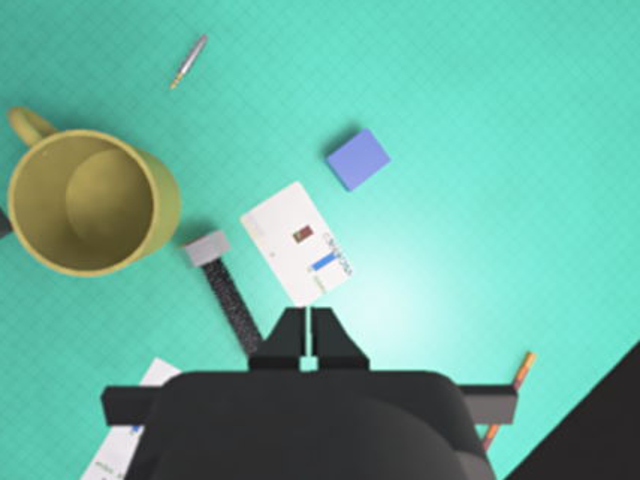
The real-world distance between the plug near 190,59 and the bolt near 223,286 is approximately seventeen centimetres.
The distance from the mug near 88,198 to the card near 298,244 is sixteen centimetres.
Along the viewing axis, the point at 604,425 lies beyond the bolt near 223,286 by thirty-three centimetres.
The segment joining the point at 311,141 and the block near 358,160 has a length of four centimetres.
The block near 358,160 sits thirty-six centimetres from the camera.
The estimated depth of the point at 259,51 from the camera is thirty-seven centimetres.
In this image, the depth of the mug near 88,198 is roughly thirty-six centimetres.
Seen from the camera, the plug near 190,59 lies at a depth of thirty-five centimetres.
